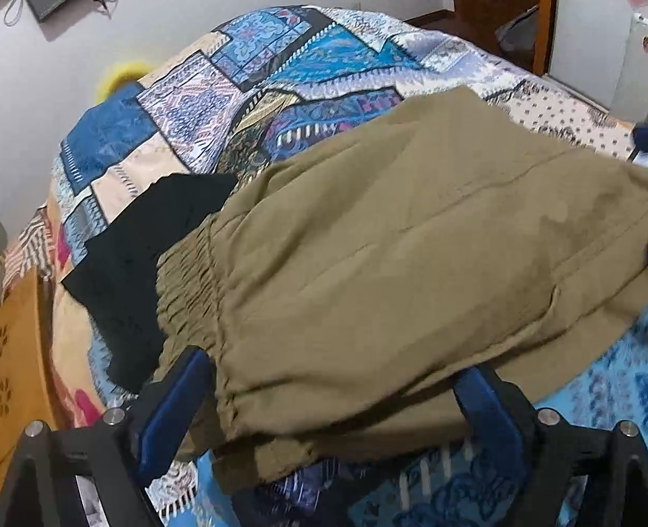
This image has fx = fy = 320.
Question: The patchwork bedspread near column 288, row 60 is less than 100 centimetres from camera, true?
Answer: Yep

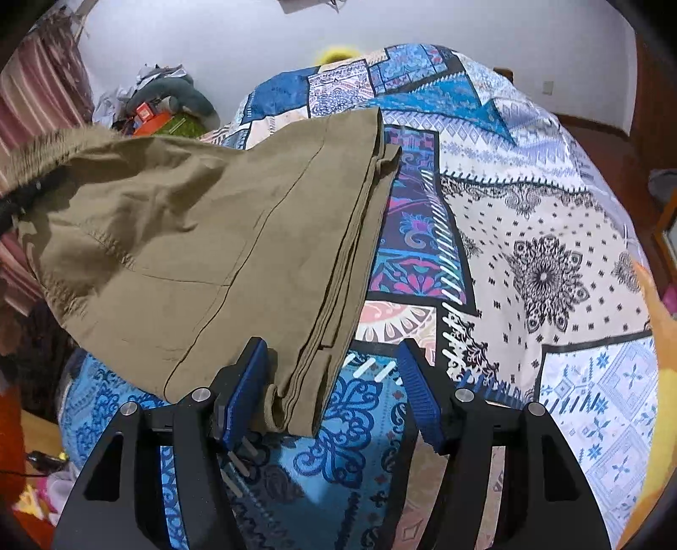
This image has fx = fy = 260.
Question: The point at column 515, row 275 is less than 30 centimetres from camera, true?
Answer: Yep

